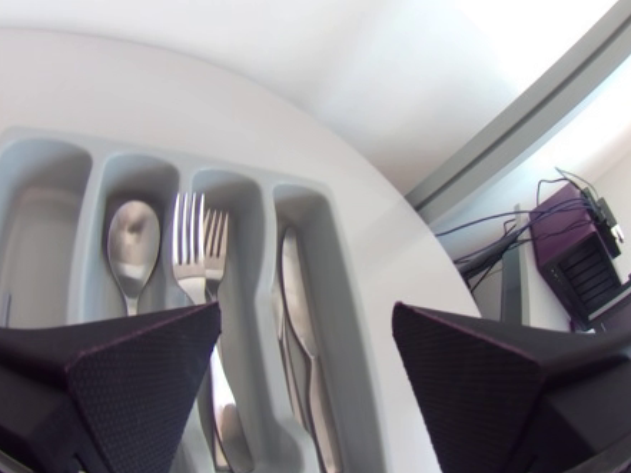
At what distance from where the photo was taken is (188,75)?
0.368 metres

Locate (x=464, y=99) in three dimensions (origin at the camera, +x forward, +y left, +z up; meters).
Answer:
(0.603, -0.321, 0.292)

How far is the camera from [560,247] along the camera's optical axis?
643mm

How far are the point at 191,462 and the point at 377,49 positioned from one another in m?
0.577

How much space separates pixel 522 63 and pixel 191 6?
651mm

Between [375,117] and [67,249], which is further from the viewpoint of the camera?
[375,117]

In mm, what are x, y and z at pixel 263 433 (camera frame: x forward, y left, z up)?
(191, 34, -135)

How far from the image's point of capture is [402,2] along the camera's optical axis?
1.301ft

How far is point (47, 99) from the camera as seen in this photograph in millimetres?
230

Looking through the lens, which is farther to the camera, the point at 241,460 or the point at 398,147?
the point at 398,147

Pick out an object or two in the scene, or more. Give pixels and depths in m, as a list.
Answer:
- fork (196, 235): 0.211 m
- knife (296, 307): 0.271 m
- light grey organizer (39, 243): 0.175 m
- spoon (130, 240): 0.204 m

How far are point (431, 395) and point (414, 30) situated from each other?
54.9 centimetres

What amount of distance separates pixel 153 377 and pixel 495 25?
67.8 cm

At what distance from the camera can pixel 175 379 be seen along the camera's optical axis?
78mm

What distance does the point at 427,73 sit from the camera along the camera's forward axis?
0.533 metres

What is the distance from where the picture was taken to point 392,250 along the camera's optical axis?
1.307 feet

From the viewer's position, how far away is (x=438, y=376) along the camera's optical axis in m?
0.082

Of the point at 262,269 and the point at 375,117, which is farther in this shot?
the point at 375,117
